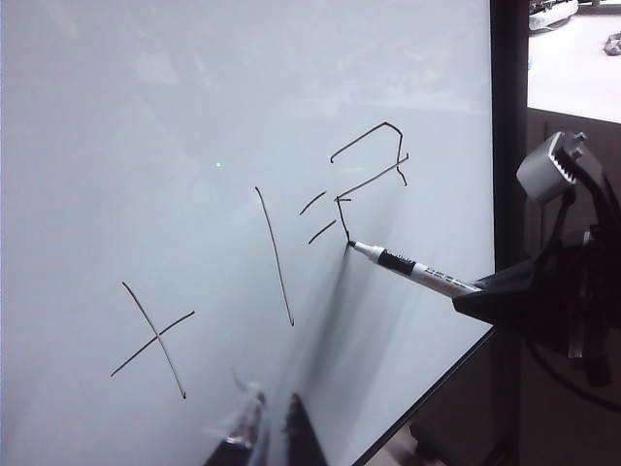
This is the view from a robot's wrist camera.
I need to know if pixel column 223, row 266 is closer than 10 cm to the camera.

no

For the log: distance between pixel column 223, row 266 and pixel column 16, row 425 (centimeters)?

Approximately 14.7 cm.

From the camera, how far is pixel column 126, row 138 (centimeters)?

Pixel column 126, row 138 sits about 23.6 cm away.

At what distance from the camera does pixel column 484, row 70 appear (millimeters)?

It's 408 mm away.

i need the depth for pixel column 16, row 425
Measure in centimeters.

Close to 24.9 cm.

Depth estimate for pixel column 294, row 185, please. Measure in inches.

Approximately 12.4 in.

